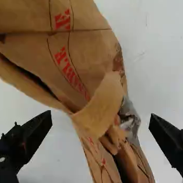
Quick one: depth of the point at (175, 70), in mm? 353 mm
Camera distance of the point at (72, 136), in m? 0.426 m
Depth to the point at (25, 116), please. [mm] 393 mm
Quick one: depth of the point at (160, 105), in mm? 394 mm
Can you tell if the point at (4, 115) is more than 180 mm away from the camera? yep
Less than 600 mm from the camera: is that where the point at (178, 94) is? yep
